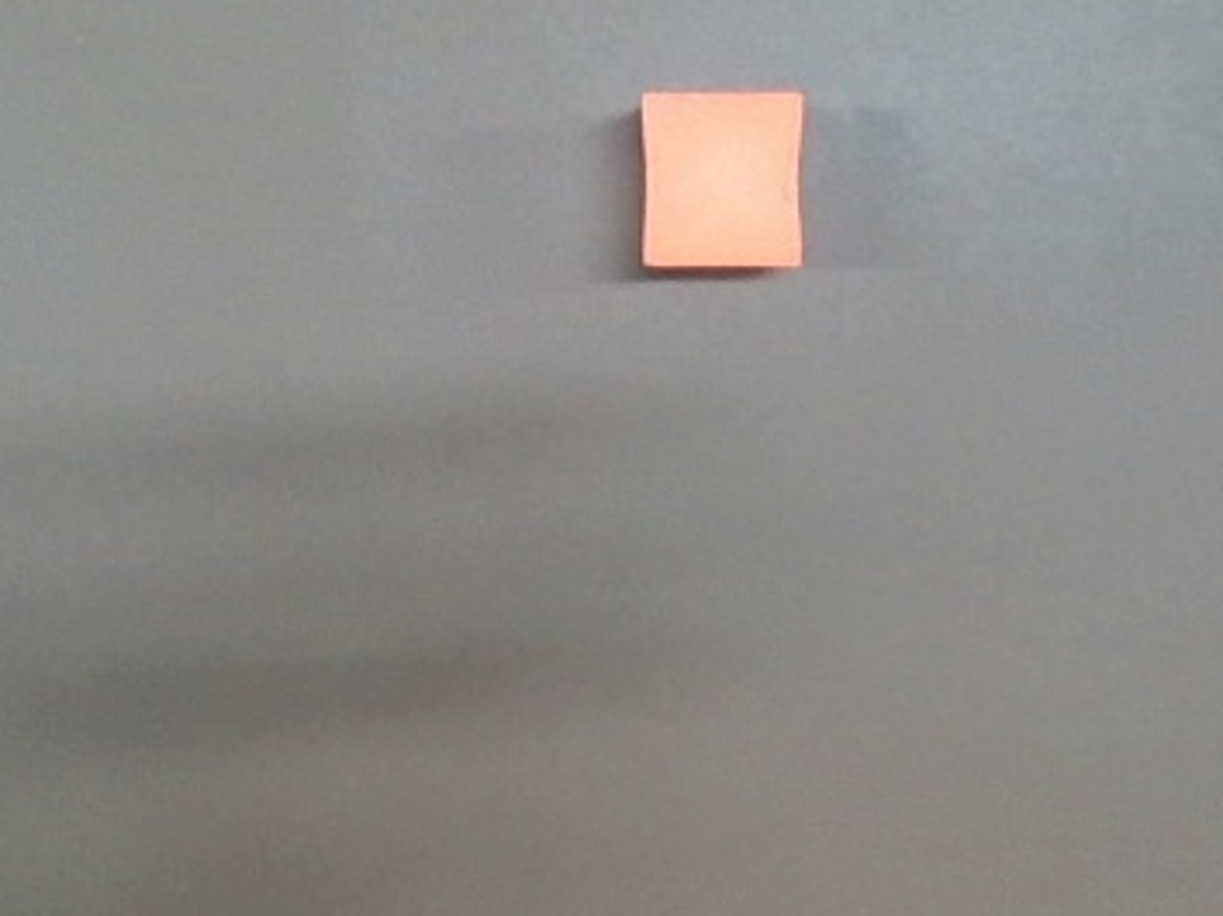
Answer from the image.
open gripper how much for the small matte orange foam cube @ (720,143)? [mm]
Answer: 56
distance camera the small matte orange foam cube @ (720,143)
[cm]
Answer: 50.2
